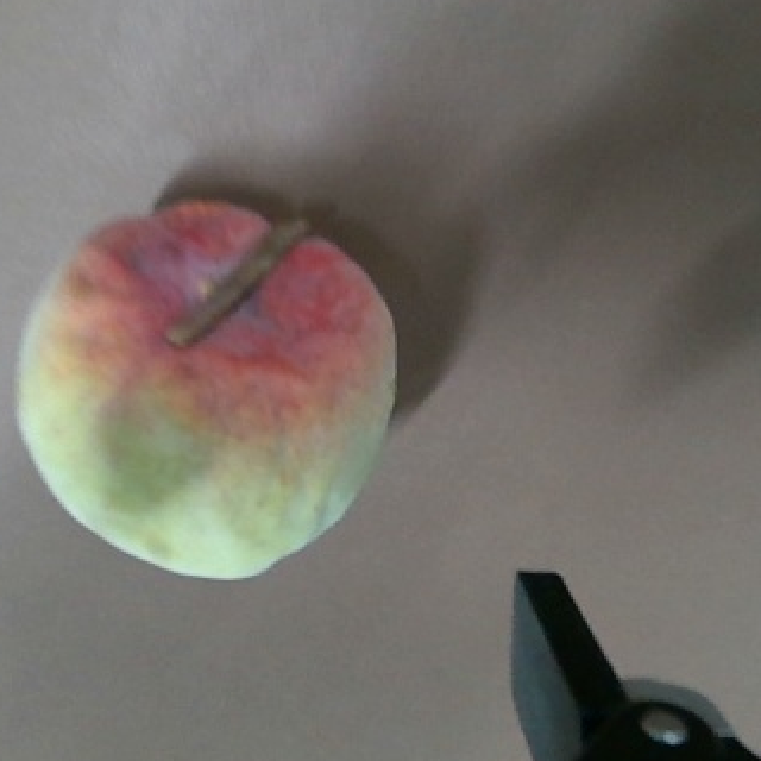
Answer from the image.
in gripper-cam coordinates, is the peach an up move or a down move?
Answer:
up
